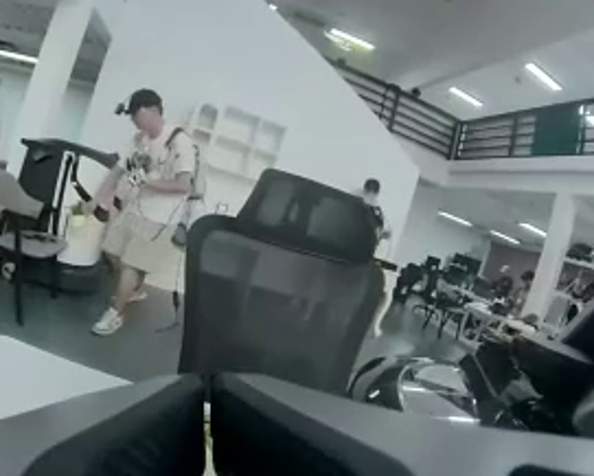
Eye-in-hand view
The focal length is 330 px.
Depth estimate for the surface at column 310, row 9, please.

Somewhere near 5.5m.

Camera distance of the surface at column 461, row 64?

I'd say 5.5m.

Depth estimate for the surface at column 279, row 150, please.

3.5m or so.

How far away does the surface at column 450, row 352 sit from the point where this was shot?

It's roughly 4.1m from the lens.

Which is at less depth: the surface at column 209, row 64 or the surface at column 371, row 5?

I'd say the surface at column 209, row 64.

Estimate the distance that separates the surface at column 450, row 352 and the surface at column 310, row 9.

I'd say 6.0m.

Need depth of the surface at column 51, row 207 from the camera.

I'd say 1.8m.

